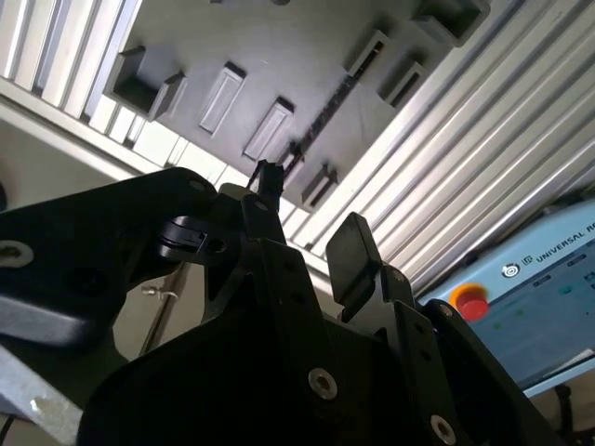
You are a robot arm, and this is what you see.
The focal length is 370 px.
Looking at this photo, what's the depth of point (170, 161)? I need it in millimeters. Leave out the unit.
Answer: 337
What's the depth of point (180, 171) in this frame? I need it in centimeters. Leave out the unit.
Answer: 10.8
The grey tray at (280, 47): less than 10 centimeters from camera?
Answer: No.
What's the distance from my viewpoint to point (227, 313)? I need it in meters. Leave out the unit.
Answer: 0.081
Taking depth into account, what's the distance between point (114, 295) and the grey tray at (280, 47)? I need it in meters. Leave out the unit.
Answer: 0.259
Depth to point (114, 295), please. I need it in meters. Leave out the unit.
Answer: 0.066
